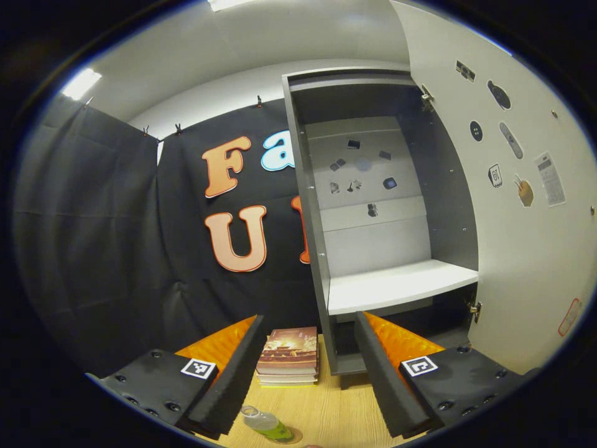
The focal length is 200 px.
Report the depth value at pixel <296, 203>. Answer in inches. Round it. 31
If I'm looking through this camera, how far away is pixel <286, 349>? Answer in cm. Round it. 49
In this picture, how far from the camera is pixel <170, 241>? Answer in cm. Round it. 85
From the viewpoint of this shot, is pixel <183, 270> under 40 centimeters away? No
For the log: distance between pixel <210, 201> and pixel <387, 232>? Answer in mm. 776
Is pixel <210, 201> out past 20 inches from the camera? Yes
